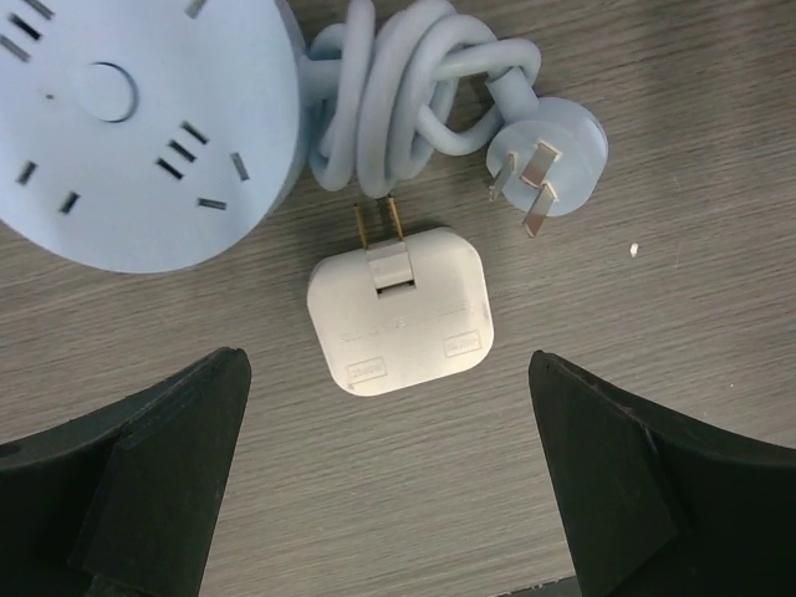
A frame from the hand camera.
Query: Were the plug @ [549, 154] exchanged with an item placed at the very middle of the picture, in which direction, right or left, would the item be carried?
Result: right
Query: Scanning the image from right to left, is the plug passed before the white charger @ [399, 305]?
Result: yes
